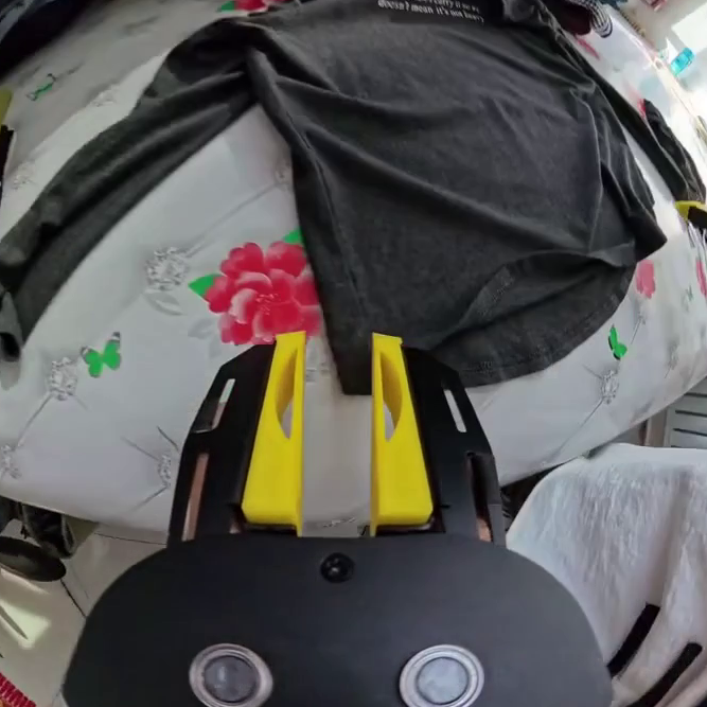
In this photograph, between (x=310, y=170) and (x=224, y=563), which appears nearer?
(x=224, y=563)

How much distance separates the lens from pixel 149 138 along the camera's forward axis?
6.64 inches

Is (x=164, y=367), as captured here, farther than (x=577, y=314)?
No

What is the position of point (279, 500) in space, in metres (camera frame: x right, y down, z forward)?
(-0.017, 0.035, 0.064)

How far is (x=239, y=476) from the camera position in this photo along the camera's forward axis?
68 millimetres

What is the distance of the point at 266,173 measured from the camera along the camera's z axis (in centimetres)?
20.0

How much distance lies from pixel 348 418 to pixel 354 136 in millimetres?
221

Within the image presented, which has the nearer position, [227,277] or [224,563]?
[224,563]

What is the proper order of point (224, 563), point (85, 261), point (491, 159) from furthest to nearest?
point (491, 159)
point (85, 261)
point (224, 563)

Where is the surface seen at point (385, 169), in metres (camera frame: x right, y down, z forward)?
(0.025, -0.140, 0.201)

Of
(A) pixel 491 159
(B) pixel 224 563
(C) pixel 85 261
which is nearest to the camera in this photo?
(B) pixel 224 563

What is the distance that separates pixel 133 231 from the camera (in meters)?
0.182

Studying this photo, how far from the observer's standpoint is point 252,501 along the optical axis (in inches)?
2.50

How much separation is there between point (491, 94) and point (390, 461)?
0.376 metres

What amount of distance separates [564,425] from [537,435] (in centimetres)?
3.6

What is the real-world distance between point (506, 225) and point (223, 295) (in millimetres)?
228

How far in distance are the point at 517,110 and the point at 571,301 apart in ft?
0.733

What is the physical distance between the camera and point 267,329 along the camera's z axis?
198 mm

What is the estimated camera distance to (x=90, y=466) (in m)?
0.170

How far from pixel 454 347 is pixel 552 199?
0.593 ft

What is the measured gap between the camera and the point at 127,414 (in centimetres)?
17.7

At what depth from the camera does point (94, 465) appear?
0.560 feet

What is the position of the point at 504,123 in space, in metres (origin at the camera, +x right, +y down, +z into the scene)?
(0.160, -0.235, 0.230)
